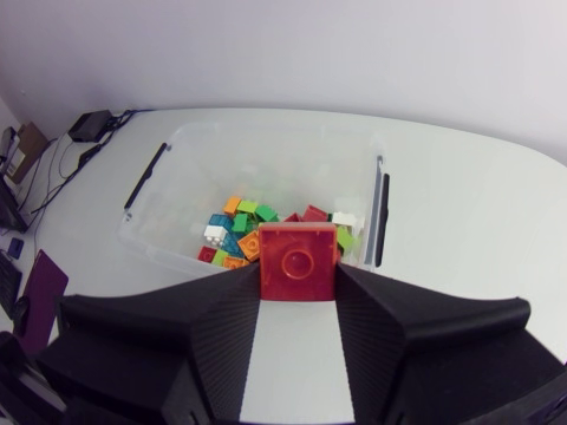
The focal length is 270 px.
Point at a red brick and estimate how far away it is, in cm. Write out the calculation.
Location: (298, 253)
Edge pixels: (259, 261), (339, 261)
Size in the image = 339 - 259 = 80 px
Physical size ≈ 3.3 cm
Depth = focal length * physical size / size in the image = 270 * 3.3 / 80 = 11.1 cm
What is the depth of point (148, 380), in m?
0.03
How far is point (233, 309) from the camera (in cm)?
7.0
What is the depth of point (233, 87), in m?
0.61
